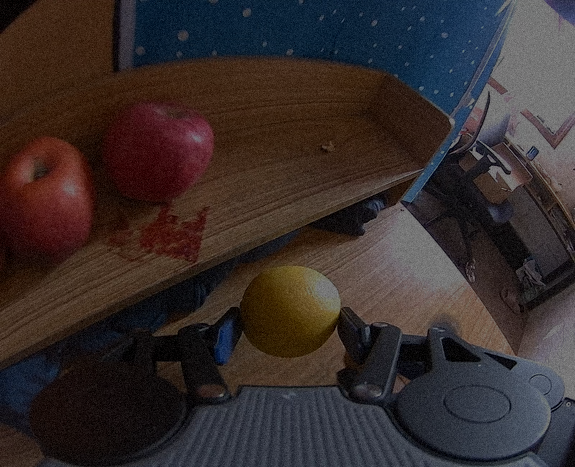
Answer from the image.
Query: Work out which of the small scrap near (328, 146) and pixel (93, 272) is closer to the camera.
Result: Pixel (93, 272)
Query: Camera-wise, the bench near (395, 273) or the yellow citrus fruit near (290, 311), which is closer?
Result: The yellow citrus fruit
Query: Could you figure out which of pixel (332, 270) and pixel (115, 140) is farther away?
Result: Pixel (332, 270)
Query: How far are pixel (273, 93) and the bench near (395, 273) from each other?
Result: 212 millimetres
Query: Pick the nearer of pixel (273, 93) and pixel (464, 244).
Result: Pixel (273, 93)
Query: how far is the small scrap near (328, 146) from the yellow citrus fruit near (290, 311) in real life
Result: 165 millimetres
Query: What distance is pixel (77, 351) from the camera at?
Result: 127 millimetres
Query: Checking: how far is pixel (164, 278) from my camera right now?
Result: 132 millimetres
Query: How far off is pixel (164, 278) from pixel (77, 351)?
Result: 92 millimetres
